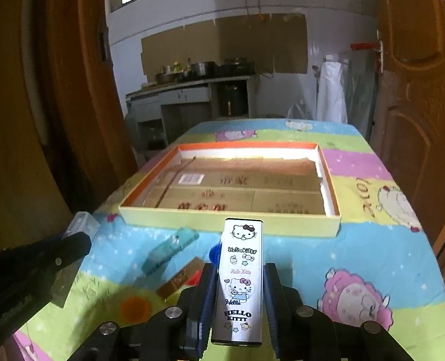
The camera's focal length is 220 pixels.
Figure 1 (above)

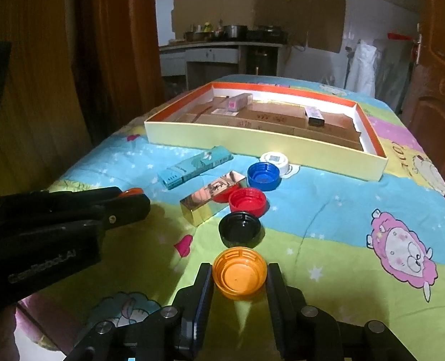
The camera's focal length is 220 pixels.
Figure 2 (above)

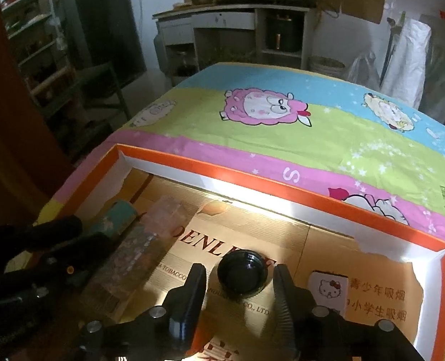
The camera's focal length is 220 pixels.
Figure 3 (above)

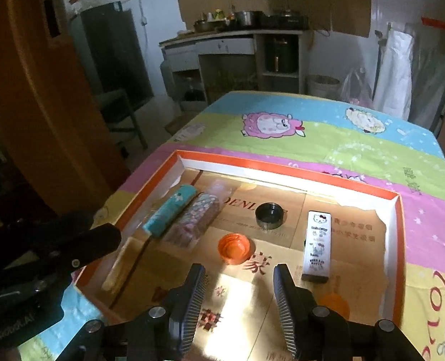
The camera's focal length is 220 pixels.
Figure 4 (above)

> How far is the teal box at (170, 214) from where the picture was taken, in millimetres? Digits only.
250
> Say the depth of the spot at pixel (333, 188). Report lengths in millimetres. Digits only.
233
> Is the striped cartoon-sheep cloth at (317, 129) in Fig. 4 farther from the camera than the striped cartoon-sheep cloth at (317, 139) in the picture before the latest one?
Yes.
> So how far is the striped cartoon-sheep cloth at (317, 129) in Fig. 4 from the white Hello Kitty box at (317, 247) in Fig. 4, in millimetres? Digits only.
251
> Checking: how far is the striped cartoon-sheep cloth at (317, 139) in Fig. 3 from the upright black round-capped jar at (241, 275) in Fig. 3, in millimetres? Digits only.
166
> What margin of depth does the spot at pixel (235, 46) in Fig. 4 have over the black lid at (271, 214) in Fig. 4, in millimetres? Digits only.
1218
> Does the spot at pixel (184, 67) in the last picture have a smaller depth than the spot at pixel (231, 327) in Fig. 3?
No.
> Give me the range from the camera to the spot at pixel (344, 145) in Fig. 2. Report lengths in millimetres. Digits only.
269
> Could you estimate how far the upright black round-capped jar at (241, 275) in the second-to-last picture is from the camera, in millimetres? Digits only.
123
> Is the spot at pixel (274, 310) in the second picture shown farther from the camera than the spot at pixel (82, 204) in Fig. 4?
No.
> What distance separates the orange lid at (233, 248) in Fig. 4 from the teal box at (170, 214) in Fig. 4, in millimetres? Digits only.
89
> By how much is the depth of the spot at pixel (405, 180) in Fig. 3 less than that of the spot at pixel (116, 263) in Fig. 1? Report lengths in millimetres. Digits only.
75
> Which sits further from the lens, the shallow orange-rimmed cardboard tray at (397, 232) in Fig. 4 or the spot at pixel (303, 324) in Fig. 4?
shallow orange-rimmed cardboard tray at (397, 232) in Fig. 4
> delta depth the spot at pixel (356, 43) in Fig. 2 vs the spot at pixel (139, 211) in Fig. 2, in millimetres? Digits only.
1418
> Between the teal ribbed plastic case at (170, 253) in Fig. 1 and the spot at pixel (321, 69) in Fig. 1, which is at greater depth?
spot at pixel (321, 69) in Fig. 1
